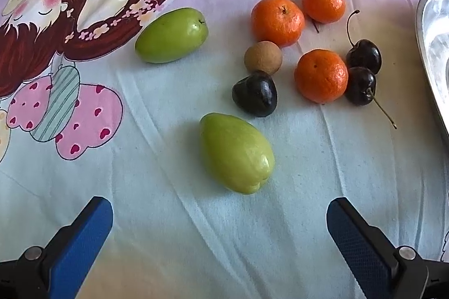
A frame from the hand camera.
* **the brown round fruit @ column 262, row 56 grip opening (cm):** 2.6
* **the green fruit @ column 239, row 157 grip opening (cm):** 3.5
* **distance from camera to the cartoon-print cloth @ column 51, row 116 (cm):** 18.2
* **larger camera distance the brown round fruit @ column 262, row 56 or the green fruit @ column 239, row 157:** brown round fruit
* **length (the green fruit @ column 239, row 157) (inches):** 2.0
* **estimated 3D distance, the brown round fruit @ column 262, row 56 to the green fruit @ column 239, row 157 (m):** 0.071
